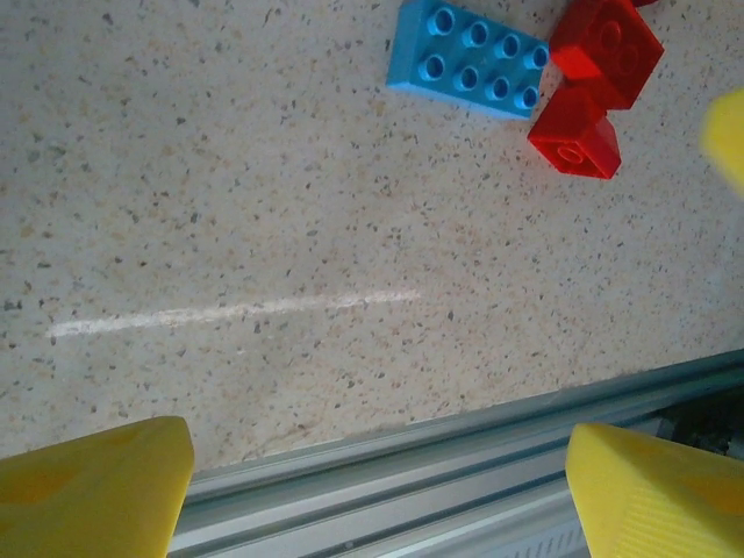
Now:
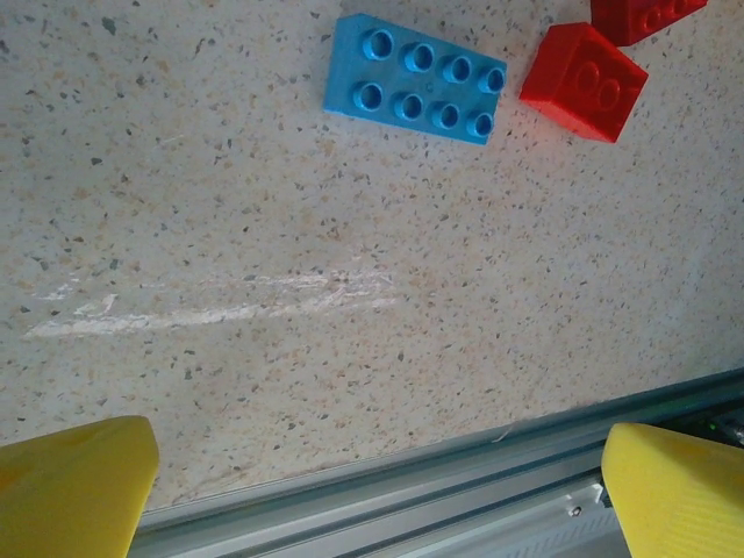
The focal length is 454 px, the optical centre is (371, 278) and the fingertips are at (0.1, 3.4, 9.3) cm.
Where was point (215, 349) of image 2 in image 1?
[281, 303]
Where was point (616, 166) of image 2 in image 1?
[645, 126]
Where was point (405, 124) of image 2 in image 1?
[460, 93]
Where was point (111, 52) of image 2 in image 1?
[194, 23]
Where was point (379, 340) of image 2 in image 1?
[430, 298]
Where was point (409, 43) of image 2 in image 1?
[467, 21]
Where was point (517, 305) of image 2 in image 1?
[558, 265]
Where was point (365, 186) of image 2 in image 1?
[413, 145]
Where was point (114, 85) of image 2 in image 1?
[197, 52]
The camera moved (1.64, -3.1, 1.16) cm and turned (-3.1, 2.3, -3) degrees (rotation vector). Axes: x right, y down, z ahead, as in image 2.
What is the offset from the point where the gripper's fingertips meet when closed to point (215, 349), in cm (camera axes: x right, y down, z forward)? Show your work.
Match in image 1: (281, 303)
Lens distortion: small
With the camera's turn undone = (281, 303) rotated by (3.1, -2.3, 3) degrees = (261, 273)
Parallax in y = 273 - 349 = -76 px
Pixels from centre = 273 - 278 = -5 px
Depth = (focal length · move down - pixels from centre · move ahead) / parallax = (454 · (-3.1) - (-5) · 1.16) / (-76) = (-1407.4 - (-5.8)) / (-76) = -1401.6 / (-76) = 18.4 cm
Right of the camera = (x - centre x) · depth / focal length = (215 - 371) · 18.4 / 454 = -6.3 cm
Down from the camera = (y - centre y) · depth / focal length = (349 - 278) · 18.4 / 454 = 2.9 cm
Offset = (right, down, depth) - fingertips = (-6.3, 2.9, 18.4) - (0.1, 3.4, 9.3) = (-6.4, -0.5, 9.1) cm
If I closed now, would that point be between the fingertips? no
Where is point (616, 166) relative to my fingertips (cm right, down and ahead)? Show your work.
Match in image 1: (645, 126)
Lens distortion: small
With the camera's turn undone = (645, 126) rotated by (3.1, -2.3, 3) degrees = (634, 116)
Parallax in y = 116 - 166 = -50 px
Pixels from centre = 116 - 278 = -162 px
Depth = (focal length · move down - pixels from centre · move ahead) / parallax = (454 · (-3.1) - (-162) · 1.16) / (-50) = (-1407.4 - (-187.92)) / (-50) = -1219.48 / (-50) = 24.4 cm
Right of the camera ≈ 13.3 cm
Down from the camera ≈ -6.1 cm
Offset = (right, down, depth) - fingertips = (13.3, -6.1, 24.4) - (0.1, 3.4, 9.3) = (13.2, -9.5, 15.1) cm
If I closed now, would that point be between the fingertips? no
